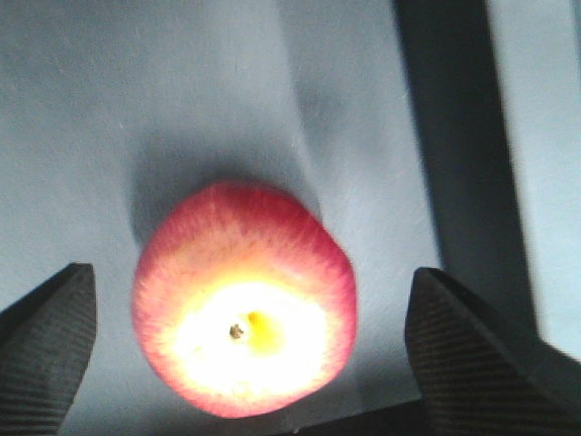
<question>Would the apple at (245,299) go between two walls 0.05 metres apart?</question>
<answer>No</answer>
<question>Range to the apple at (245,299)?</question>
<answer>141 millimetres.</answer>
